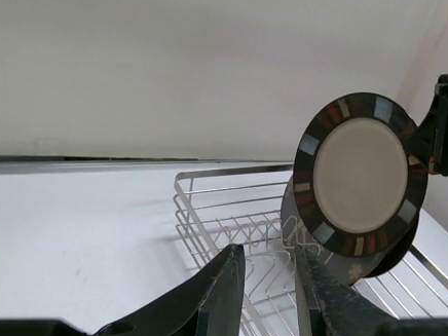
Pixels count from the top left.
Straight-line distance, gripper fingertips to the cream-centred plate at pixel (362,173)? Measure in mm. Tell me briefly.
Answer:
About 415 millimeters straight-line.
